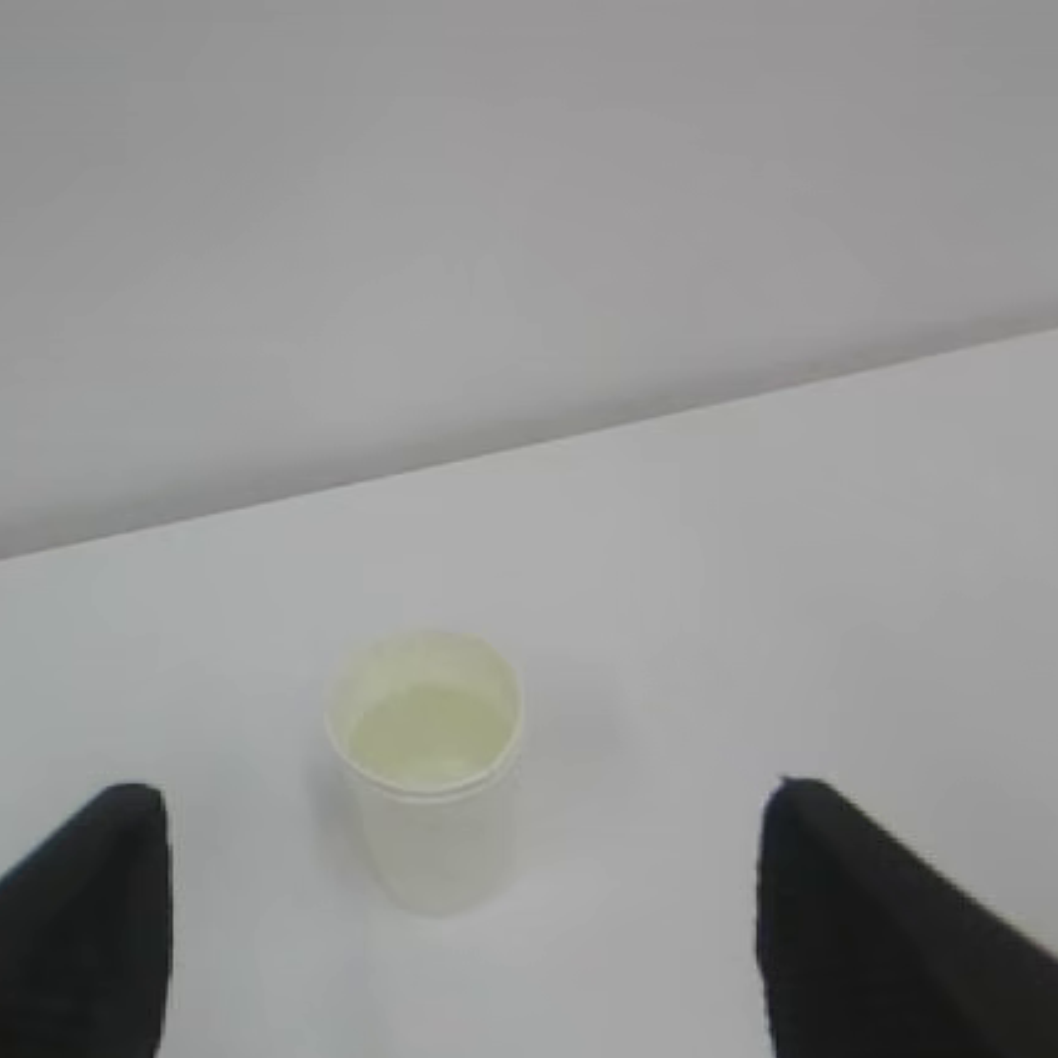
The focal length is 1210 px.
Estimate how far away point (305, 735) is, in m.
0.512
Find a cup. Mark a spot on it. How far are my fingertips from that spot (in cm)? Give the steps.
Where the fingertips would meet: at (465, 873), depth ≈ 12.0 cm
Cup: at (428, 703), depth ≈ 45.0 cm
Ahead = object depth - fingertip depth = 45.0 - 12.0 = 33.0 cm
Right of the fingertips ≈ -0.7 cm
Down from the fingertips ≈ 2.4 cm
Straight-line distance = √(ahead² + right² + down²) = √(33.0² + (-0.7)² + 2.4²) = 33.1 cm
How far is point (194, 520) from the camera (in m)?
0.629
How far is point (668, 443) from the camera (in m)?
0.646
